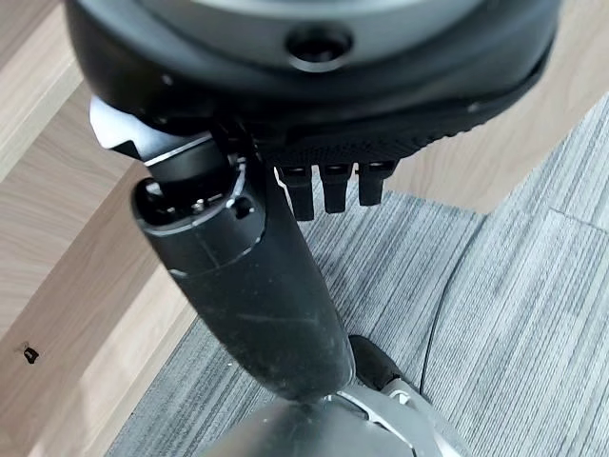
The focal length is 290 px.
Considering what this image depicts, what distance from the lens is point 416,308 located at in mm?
536

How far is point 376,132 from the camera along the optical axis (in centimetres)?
5.2

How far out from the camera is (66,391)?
564 millimetres

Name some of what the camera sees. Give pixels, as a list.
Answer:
- wood panel (68, 248)

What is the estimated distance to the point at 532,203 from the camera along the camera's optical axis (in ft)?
1.790

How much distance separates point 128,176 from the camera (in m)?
0.679

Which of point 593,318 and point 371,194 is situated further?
point 593,318

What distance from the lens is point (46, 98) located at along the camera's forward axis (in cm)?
24.1

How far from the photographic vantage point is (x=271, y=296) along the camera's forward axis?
0.244 ft

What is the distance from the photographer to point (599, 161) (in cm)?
54.1

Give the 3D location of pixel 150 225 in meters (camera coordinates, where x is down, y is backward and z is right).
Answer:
(-0.003, -0.062, -0.033)

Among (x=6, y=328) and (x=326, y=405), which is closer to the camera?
(x=326, y=405)

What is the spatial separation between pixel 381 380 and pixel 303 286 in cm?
49.4

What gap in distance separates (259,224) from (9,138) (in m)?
0.301

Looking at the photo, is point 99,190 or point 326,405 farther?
point 99,190

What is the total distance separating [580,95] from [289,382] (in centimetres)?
33.9

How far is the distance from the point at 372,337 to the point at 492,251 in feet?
0.902

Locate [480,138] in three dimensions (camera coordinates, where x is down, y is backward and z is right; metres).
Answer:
(-0.119, -0.347, 0.212)
